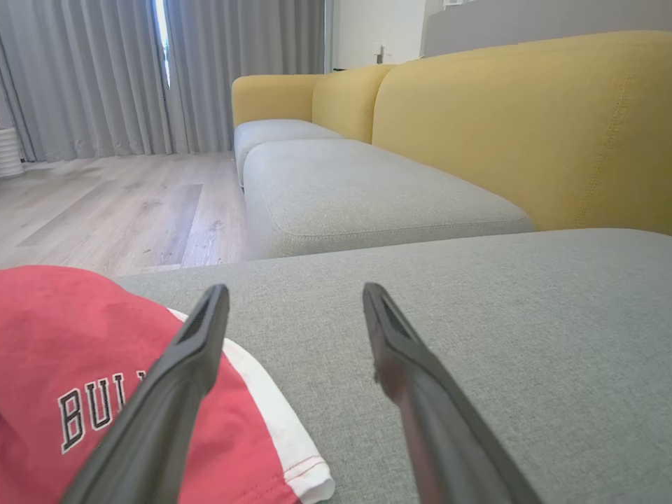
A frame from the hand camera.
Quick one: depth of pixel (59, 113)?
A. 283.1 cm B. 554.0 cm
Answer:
A. 283.1 cm
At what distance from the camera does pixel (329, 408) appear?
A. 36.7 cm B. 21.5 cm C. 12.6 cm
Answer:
B. 21.5 cm
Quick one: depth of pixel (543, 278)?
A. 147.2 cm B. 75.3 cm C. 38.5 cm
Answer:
C. 38.5 cm
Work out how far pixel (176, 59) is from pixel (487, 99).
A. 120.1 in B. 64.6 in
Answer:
A. 120.1 in
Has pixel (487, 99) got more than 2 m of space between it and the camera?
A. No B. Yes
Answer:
A. No
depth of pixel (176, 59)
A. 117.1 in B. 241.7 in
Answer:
A. 117.1 in
